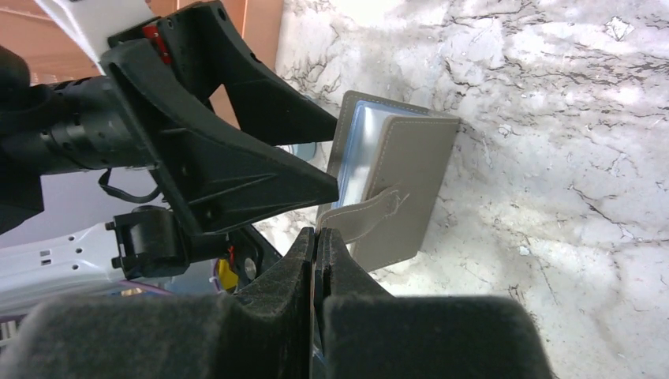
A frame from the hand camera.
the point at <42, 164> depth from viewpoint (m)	0.207
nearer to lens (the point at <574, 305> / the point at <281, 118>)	point at <574, 305>
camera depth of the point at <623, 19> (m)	0.161
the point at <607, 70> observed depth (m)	0.167
